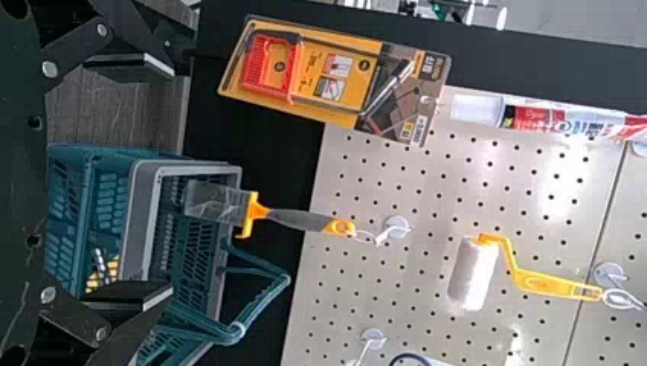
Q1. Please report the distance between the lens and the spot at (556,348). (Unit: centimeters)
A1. Looks like 45.7 centimeters.

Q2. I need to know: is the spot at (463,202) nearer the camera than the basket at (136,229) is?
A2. Nope.

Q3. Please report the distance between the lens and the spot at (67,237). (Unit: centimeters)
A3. Depth: 36.1 centimeters.

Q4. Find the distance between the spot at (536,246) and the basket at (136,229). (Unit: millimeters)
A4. Straight line: 501 millimeters.

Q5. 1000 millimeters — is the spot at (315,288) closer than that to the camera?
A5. Yep.

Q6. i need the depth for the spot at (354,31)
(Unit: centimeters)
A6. Looks like 53.1 centimeters.

